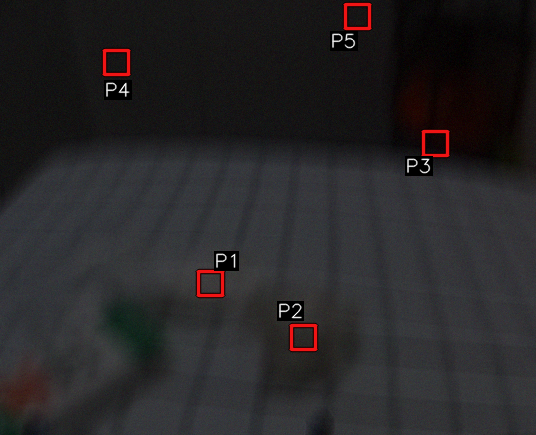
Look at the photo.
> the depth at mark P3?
0.840 meters.
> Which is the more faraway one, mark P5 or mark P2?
Mark P5.
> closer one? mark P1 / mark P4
Mark P1.
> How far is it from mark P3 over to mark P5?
0.438 meters.
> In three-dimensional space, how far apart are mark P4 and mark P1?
1.095 meters.
